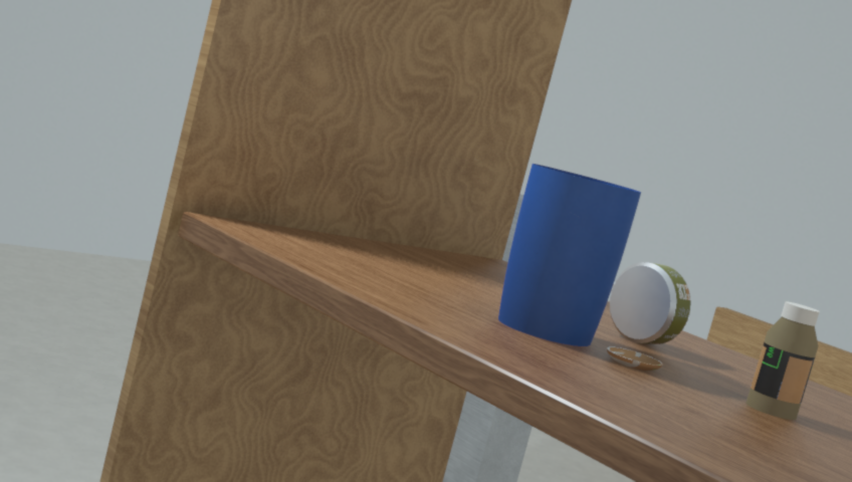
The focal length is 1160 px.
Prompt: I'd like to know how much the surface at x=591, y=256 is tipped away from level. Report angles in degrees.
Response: 88 degrees

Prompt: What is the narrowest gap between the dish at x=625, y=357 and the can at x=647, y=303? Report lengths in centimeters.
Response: 9.1 centimetres

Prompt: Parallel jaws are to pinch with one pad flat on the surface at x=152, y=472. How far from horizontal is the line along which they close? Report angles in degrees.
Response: 0 degrees

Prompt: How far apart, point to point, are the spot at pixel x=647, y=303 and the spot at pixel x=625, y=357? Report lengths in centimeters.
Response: 15.9 centimetres

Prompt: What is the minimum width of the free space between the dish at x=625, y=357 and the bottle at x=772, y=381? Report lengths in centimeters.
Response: 8.1 centimetres

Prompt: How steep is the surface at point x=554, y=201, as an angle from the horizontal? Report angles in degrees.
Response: 89 degrees

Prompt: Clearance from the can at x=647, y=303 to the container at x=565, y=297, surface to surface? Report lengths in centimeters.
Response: 6.9 centimetres

